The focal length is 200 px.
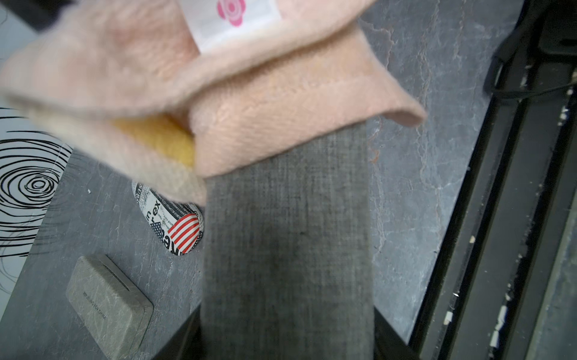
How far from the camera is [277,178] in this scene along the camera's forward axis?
6.5cm

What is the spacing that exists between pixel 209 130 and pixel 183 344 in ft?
0.221

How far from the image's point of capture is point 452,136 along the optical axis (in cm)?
19.1

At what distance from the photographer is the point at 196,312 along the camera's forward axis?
3.09 inches

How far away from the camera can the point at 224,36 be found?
2.44 inches

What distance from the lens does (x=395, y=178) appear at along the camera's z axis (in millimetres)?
203

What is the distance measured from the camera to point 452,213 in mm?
181

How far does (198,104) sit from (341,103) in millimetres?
44

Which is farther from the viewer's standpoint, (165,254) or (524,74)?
(165,254)

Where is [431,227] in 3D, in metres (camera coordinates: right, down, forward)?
(0.133, 0.039, 0.185)

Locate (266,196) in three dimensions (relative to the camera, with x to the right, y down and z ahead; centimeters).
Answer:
(-0.7, 0.4, 6.5)

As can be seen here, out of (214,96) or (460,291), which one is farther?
(460,291)

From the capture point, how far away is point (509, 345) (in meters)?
0.150

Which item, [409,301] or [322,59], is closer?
[322,59]

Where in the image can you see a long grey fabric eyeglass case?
[287, 250]

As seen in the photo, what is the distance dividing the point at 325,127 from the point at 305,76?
1.6 cm

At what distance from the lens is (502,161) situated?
17.4 centimetres

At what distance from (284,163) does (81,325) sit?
50.7cm
